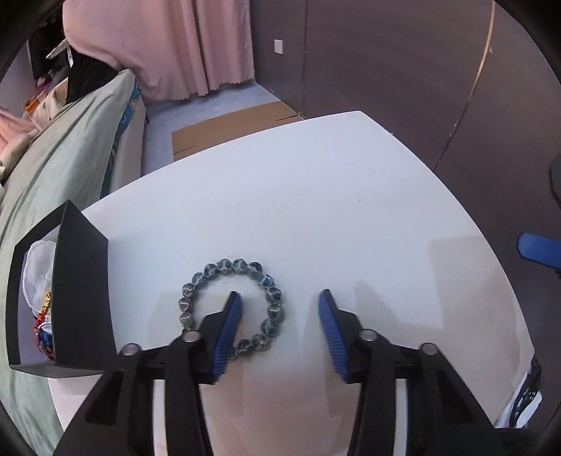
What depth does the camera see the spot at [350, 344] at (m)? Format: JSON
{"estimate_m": 0.075}
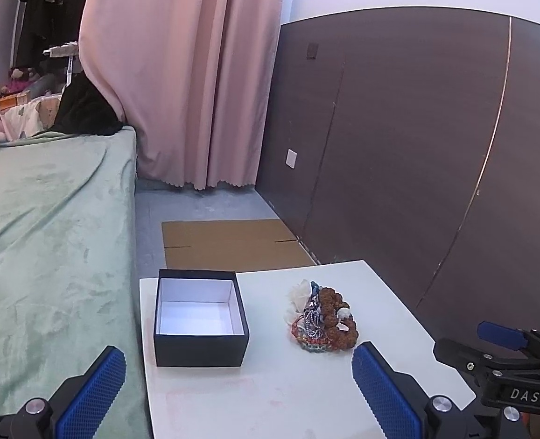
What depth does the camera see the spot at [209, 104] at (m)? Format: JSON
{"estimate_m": 1.547}
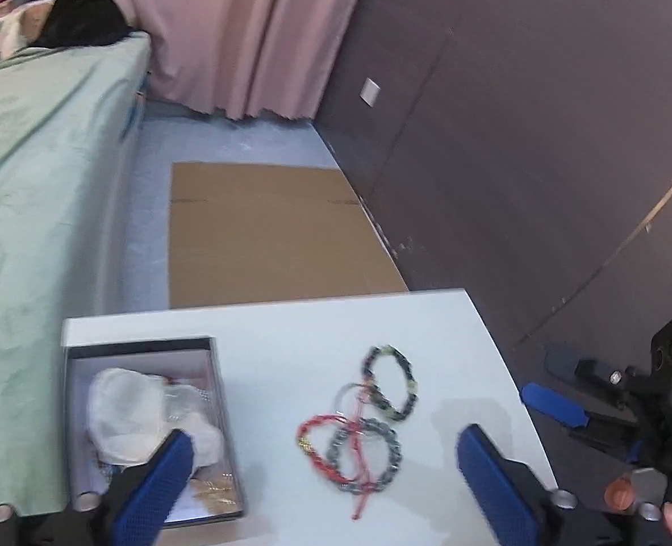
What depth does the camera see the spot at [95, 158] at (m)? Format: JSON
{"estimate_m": 0.429}
